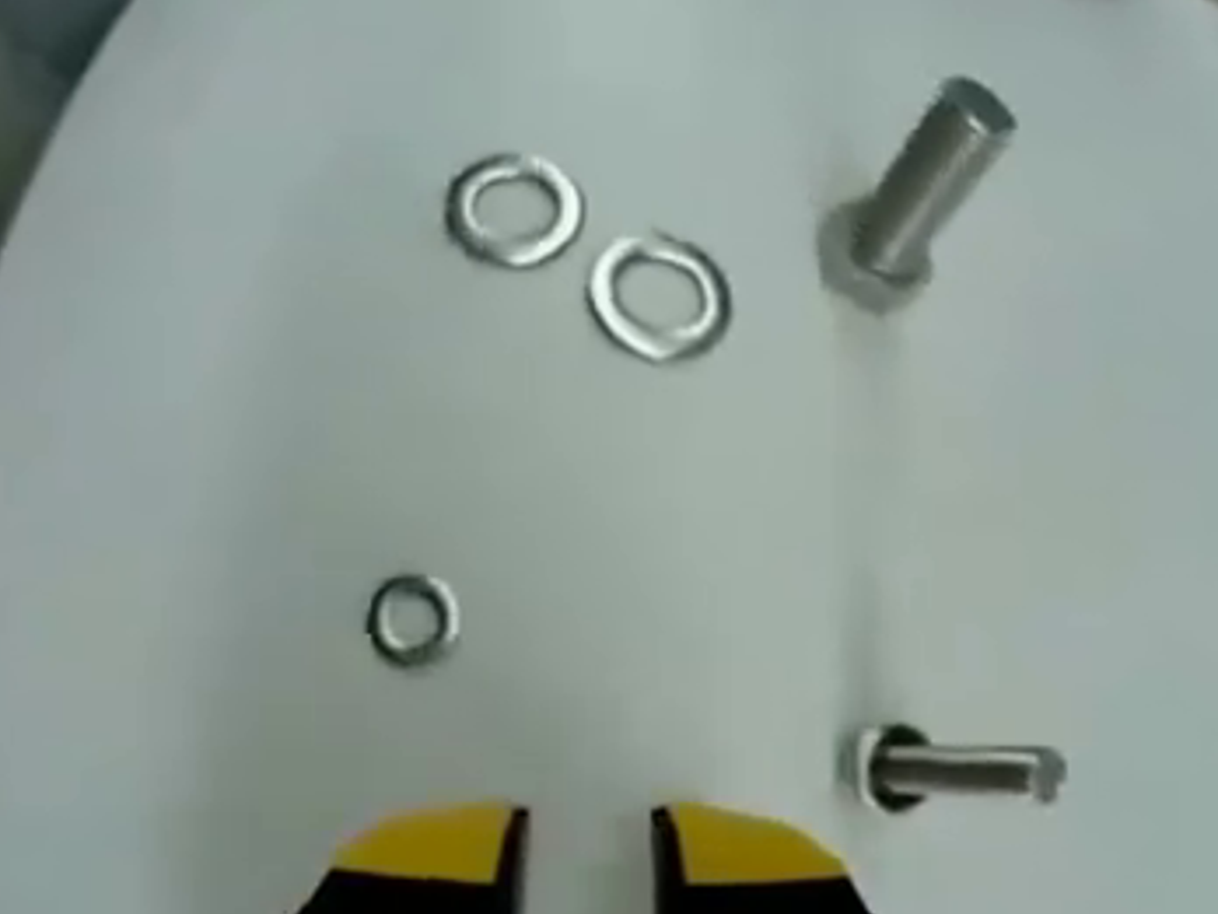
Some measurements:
The small washer near <495, 246> measures 3.5 cm across.
